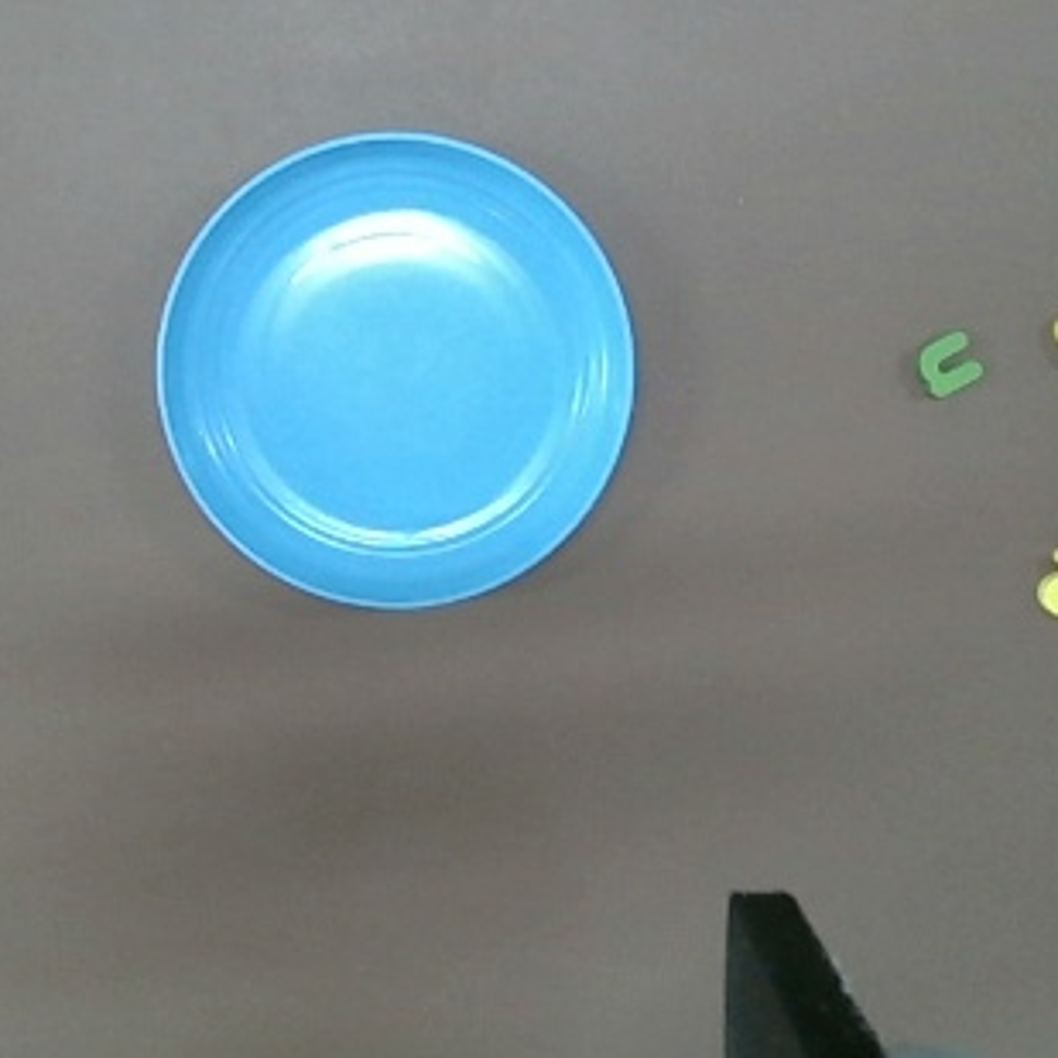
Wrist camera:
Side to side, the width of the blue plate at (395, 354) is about 0.20 meters.
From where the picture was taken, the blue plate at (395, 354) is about 0.57 meters away.
